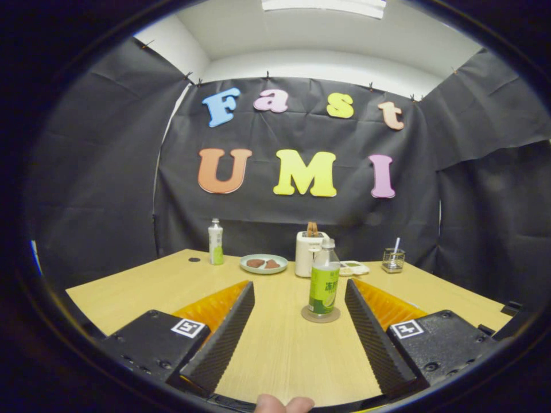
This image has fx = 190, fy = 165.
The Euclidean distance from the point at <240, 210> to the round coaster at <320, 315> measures seven hundred seventeen millimetres.
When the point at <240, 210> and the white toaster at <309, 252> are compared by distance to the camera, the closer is the white toaster at <309, 252>.
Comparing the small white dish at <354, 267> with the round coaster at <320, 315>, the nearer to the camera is the round coaster.
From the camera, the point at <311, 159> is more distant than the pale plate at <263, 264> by two hundred forty millimetres.
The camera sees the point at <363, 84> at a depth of one thousand sixteen millimetres.
